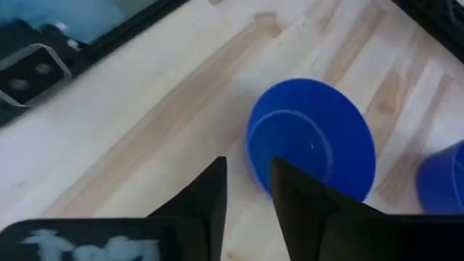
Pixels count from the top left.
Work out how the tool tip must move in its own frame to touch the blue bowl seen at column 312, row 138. right: 7.4 cm, down: 3.8 cm, forward: 13.1 cm
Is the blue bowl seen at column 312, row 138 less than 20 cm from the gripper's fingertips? yes
